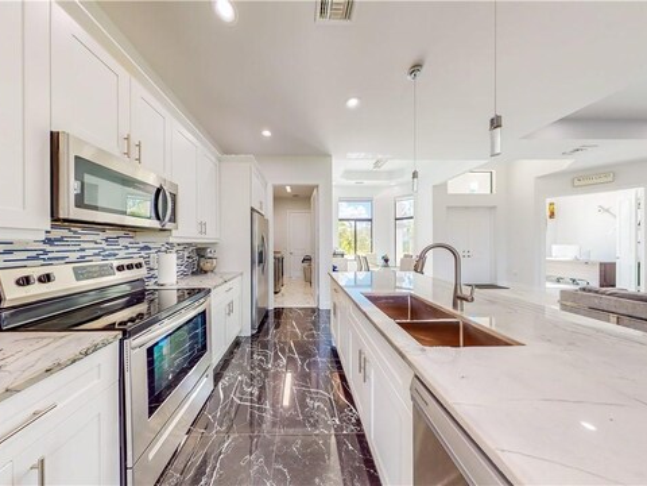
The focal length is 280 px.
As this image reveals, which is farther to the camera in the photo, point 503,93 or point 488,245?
point 488,245

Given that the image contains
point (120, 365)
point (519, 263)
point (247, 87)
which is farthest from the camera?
point (519, 263)

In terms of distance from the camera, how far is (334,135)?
405 cm

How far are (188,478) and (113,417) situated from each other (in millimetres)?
650

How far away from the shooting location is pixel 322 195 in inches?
196

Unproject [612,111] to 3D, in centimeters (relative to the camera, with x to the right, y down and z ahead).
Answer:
(374, -172, 394)

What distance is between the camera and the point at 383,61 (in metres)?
2.41

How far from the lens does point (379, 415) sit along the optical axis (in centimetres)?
135

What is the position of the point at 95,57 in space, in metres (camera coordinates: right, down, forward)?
(-1.23, -0.99, 1.37)

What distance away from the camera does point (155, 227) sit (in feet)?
6.08

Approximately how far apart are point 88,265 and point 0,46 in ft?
3.67

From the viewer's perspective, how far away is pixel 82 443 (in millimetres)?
935

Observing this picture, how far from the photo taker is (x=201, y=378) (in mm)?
1966

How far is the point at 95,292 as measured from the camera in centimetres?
159

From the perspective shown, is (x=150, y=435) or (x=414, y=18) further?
(x=414, y=18)

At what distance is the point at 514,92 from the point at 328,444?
3.62 metres

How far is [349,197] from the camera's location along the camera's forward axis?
29.7 feet

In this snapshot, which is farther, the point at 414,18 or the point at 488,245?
the point at 488,245

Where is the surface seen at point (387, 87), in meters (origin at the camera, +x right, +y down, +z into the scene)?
(0.61, -1.54, 2.80)

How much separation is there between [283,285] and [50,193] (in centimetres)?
632

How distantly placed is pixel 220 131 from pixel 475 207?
21.3 feet

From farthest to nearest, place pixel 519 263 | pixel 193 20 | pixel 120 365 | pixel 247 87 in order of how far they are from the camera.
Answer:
pixel 519 263, pixel 247 87, pixel 193 20, pixel 120 365

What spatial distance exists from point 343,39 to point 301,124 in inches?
61.3
